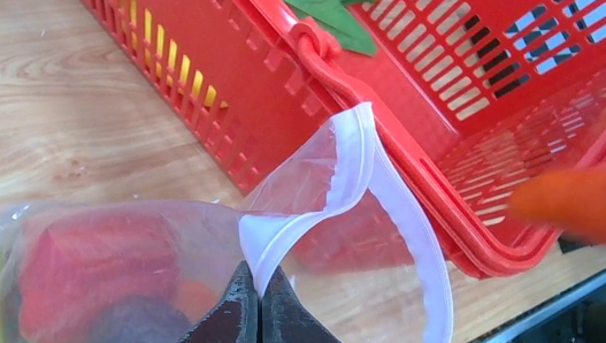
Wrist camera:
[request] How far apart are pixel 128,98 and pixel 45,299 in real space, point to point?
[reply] 7.8 in
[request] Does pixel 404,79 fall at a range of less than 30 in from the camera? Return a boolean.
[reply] true
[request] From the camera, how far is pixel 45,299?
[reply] 13.1 in
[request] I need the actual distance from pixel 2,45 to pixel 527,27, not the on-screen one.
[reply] 18.3 in
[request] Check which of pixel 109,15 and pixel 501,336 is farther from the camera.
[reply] pixel 501,336
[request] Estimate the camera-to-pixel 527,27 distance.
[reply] 18.6 in
